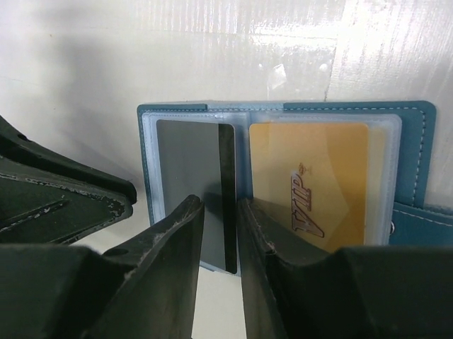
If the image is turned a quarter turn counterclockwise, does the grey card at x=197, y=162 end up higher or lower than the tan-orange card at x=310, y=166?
lower
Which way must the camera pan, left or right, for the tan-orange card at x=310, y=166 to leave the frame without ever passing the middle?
left
